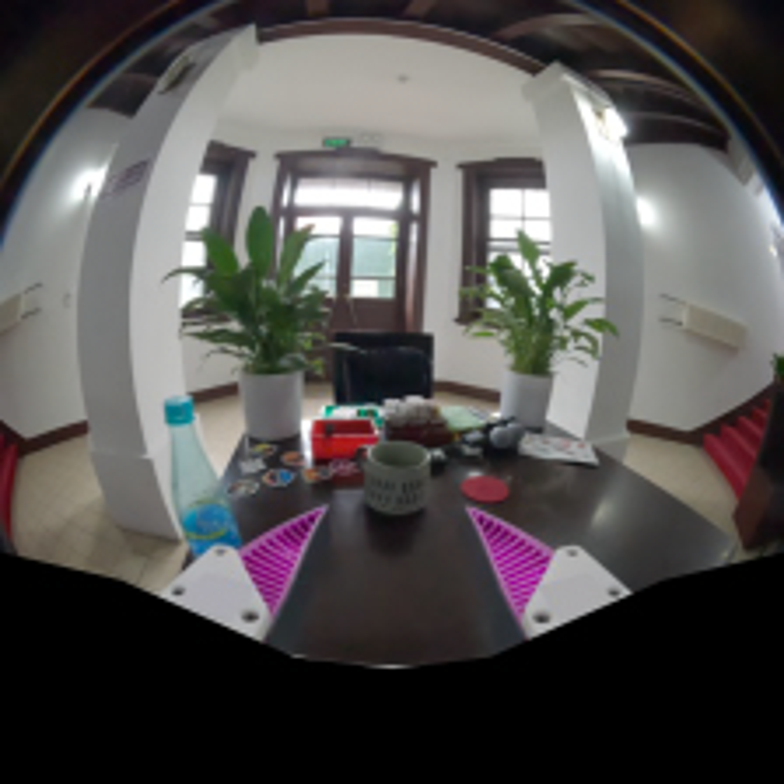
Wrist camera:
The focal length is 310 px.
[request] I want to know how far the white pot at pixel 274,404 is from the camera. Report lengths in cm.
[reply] ~65.3cm.
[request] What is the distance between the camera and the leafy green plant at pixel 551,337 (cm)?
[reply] ~74.7cm.
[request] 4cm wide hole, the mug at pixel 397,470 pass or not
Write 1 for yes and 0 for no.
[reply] 0
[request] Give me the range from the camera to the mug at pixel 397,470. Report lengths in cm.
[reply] ~41.5cm.
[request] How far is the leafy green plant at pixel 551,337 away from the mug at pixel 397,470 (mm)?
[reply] ~596mm.
